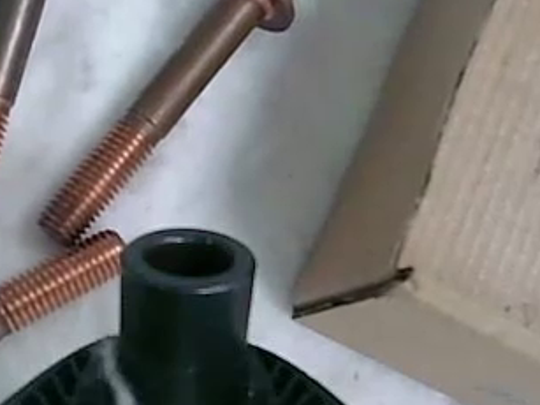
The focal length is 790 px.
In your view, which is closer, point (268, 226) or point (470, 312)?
point (470, 312)

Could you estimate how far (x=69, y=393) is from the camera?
122mm

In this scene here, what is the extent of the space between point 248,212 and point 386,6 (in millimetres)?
65

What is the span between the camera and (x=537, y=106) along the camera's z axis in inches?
8.69

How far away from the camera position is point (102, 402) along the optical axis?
0.125 meters

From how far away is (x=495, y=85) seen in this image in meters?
0.218

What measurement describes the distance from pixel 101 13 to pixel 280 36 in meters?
0.046

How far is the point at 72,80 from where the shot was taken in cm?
18.6

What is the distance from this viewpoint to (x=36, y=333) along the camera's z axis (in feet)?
0.574

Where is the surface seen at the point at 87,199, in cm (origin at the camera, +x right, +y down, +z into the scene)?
(-4.1, -0.1, 17.5)

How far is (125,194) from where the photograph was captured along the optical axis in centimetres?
18.8

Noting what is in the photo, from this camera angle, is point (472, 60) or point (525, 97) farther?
point (525, 97)

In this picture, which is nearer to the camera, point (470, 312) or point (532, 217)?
point (470, 312)

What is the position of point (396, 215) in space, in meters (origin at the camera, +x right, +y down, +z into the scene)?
(0.025, 0.003, 0.162)

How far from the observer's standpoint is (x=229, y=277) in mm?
118

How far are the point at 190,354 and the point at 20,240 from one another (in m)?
0.075

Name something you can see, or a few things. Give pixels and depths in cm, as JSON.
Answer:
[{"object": "black sleeve", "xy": [183, 346], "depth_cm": 11.7}]

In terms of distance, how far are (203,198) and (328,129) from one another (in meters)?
0.038
